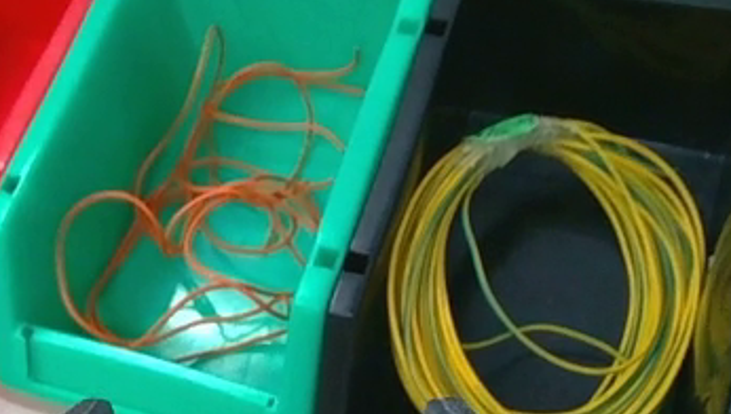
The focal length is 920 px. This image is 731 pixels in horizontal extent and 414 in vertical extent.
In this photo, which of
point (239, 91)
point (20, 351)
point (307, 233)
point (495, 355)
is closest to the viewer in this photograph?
point (20, 351)

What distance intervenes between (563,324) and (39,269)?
0.618ft

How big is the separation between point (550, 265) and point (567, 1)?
94 mm

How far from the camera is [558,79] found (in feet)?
1.165

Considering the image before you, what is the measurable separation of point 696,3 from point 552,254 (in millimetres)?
99

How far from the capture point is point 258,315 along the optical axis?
350 millimetres

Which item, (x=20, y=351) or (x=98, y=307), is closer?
(x=20, y=351)

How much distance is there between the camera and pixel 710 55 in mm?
326

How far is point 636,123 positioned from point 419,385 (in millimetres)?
147

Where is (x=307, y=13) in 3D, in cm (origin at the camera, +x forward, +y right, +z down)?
(36.4, -2.4, -7.3)

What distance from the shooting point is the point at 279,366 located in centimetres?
34.0

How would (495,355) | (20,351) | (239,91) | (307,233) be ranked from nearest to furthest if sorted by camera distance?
(20,351)
(495,355)
(307,233)
(239,91)

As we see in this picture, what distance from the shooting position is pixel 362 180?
0.289 meters

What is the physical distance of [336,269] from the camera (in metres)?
0.274

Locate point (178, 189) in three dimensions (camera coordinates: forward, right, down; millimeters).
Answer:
(379, -78, -7)

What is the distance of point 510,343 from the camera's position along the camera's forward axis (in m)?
0.335

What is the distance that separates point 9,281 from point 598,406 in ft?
0.660

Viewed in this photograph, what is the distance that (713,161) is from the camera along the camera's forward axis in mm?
365

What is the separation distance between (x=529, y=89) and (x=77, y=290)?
18.8cm

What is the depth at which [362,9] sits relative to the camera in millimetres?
354

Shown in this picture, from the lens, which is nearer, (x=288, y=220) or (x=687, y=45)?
(x=687, y=45)

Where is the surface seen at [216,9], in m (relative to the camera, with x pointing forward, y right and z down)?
(0.377, -0.061, -0.078)

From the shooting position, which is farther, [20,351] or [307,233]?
[307,233]
